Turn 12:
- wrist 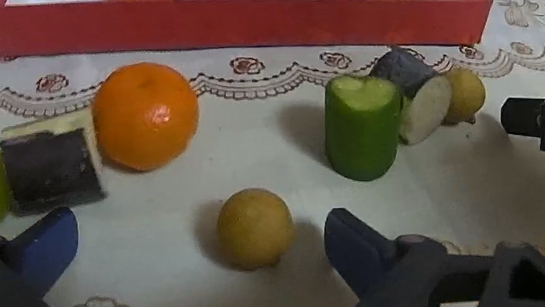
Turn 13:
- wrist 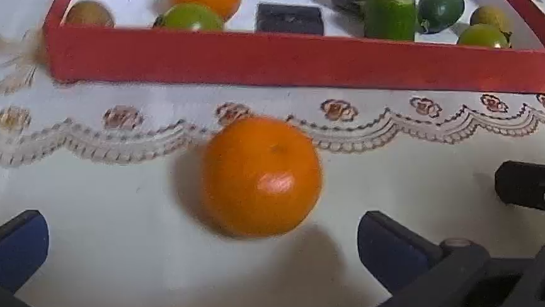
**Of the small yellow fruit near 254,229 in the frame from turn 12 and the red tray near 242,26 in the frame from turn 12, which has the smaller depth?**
For the small yellow fruit near 254,229 in the frame from turn 12 versus the red tray near 242,26 in the frame from turn 12, closer to the camera is the small yellow fruit.

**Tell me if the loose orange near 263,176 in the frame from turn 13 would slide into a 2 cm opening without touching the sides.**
no

